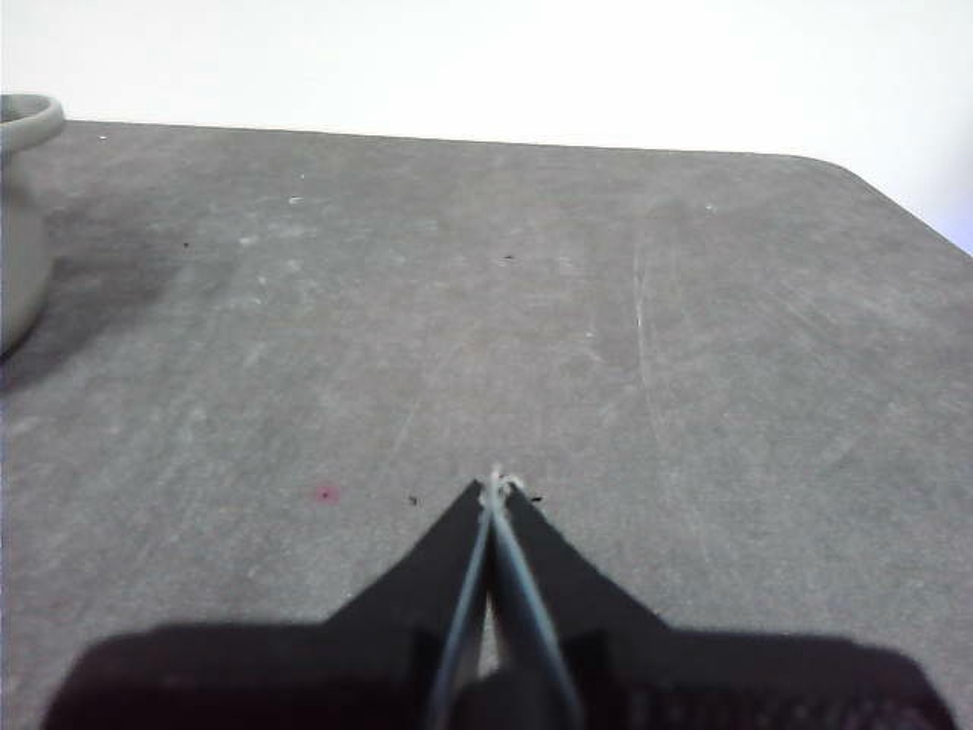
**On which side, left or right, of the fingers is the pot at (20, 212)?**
Confirmed: left.

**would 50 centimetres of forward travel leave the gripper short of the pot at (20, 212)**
no

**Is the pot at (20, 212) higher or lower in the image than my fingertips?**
In the image, the pot at (20, 212) appears higher than the fingertips.

